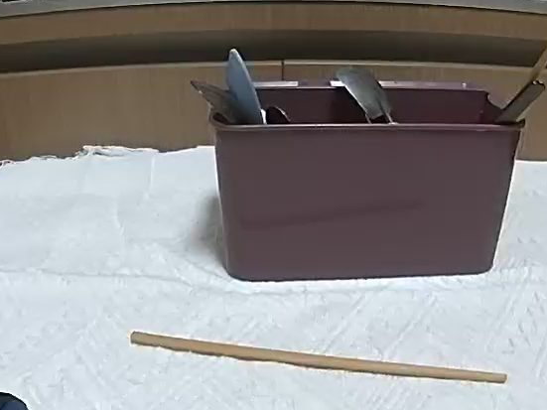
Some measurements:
(1) If the robot picked up the dark purple utensil bin near column 327, row 196, which horizontal direction would it need to carry it to reach the chopstick near column 139, row 340?
Solution: Left.
(2) If the robot picked up the chopstick near column 139, row 340, which way would it have to carry it in the image to reach the dark purple utensil bin near column 327, row 196, down or up?
Solution: Up.
